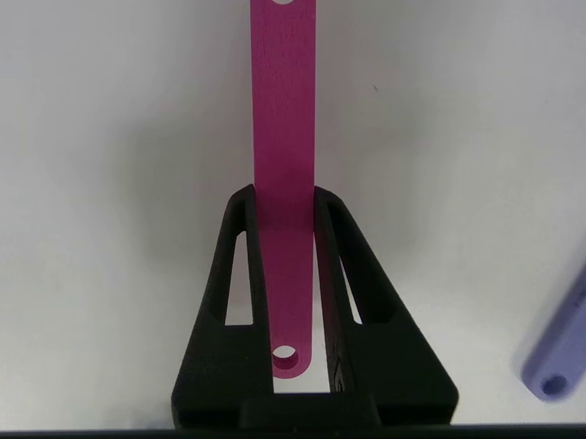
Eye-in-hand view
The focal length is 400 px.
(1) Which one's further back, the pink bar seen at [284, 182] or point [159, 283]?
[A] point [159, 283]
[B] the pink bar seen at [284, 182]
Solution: A
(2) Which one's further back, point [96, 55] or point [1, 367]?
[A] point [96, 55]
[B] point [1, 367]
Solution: B
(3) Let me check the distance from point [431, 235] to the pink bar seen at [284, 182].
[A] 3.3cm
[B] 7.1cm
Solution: B
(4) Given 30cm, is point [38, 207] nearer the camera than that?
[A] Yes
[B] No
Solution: A
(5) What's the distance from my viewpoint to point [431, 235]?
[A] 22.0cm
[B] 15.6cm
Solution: B
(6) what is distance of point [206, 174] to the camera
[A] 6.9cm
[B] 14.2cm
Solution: B
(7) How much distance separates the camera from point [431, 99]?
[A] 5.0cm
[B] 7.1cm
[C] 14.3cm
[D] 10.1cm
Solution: C
